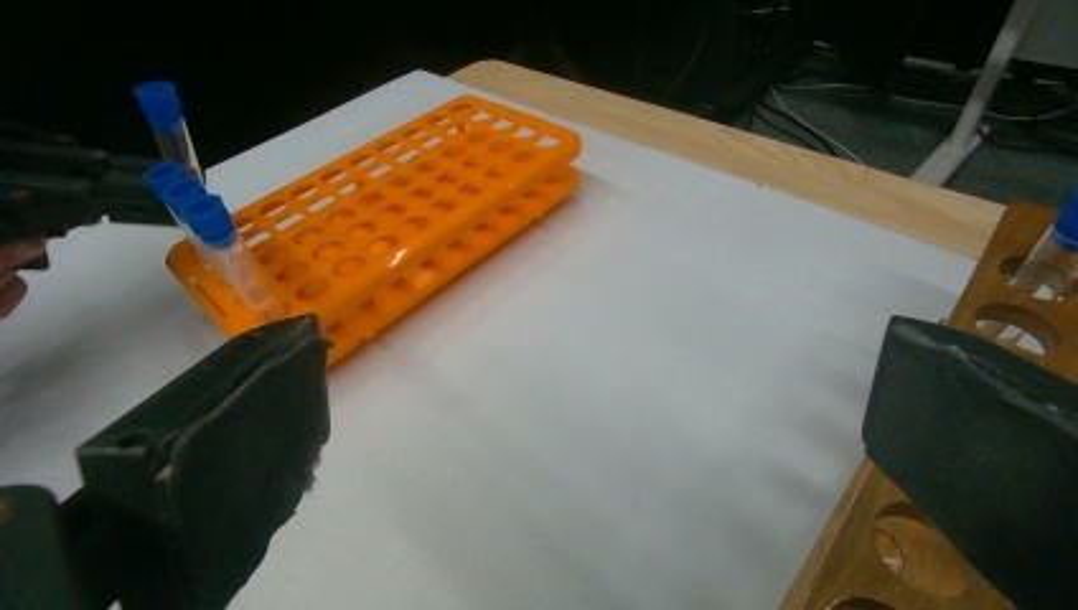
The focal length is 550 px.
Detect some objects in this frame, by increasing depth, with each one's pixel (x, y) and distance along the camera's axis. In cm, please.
1. wooden test tube rack: [875, 550]; 13.4 cm
2. orange test tube rack: [357, 242]; 31.0 cm

